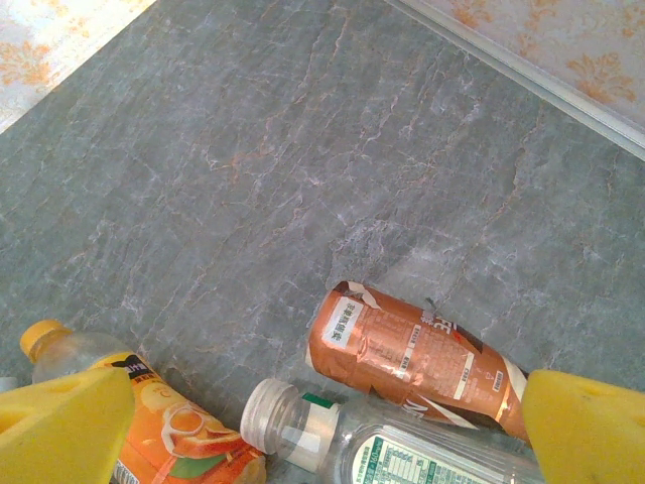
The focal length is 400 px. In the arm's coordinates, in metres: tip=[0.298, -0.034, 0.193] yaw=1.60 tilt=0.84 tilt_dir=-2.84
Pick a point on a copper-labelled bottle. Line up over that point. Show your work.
Copper-labelled bottle: at (413, 368)
Spot straight below the gripper: (397, 384)
Gap right in the picture ~ 0.009 m
Gap up in the picture ~ 0.008 m
Picture right, in the arm's axes = (cos(yaw), sin(yaw)) = (cos(1.60), sin(1.60)) = (-0.029, 1.000)
Picture up, in the arm's axes = (-sin(yaw), cos(yaw)) = (-1.000, -0.029)
Move = gap right * picture right + gap up * picture up = 0.009 * (-0.029, 1.000) + 0.008 * (-1.000, -0.029) = (-0.008, 0.009) m
Goal = tip + move = (0.298, -0.034) + (-0.008, 0.009) = (0.290, -0.025) m
Distance to move = sqrt((-0.008)**2 + 0.009**2) = 0.012 m
Lined up before the move (within 0.02 m)? 0.012 < 0.02, so yes
